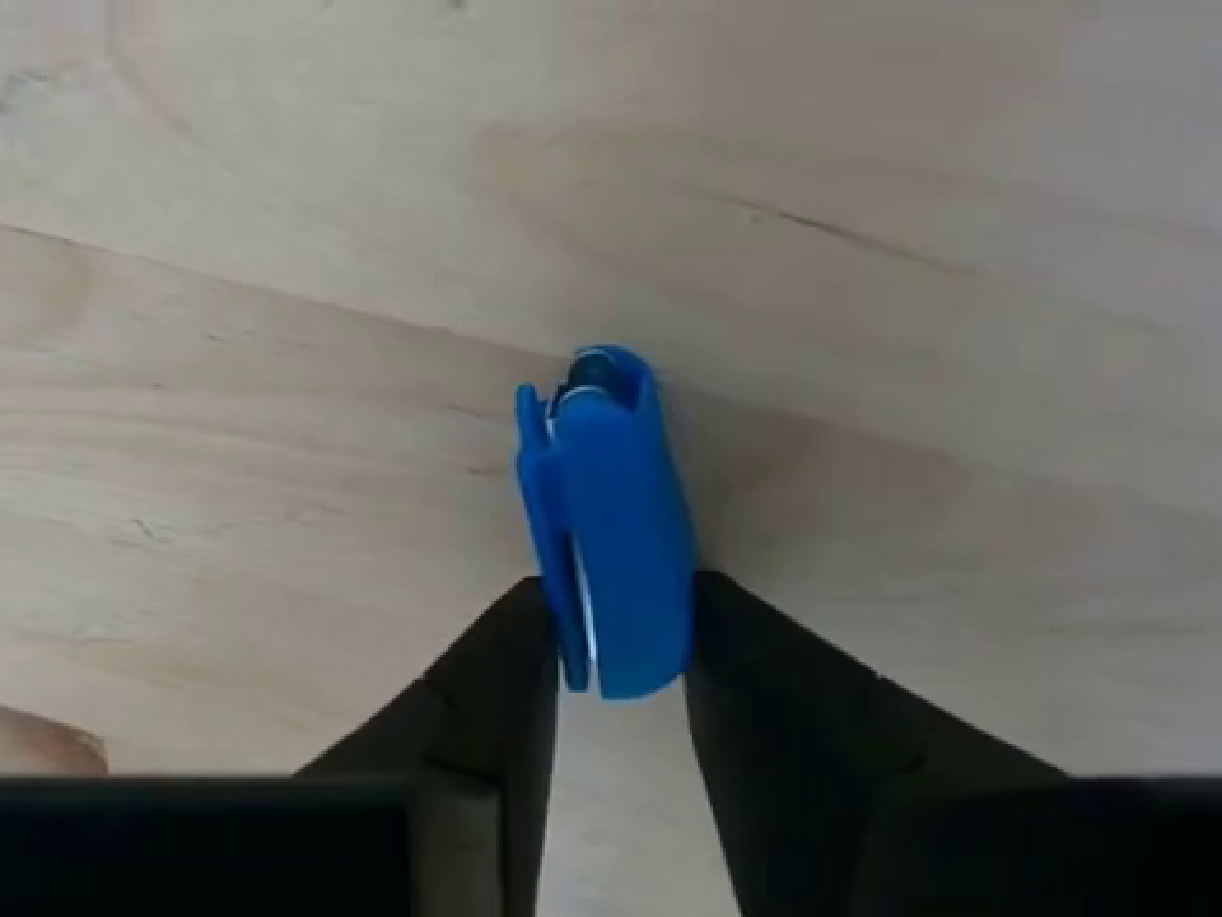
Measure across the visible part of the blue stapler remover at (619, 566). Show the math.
True size ≈ 3.8 cm
Endpoints: (571, 365), (650, 694)
Size in the image = sqrt((650 - 571)^2 + (694 - 365)^2) = 338 px
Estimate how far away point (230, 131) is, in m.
0.09
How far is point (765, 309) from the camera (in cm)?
8.9
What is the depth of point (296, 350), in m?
0.10
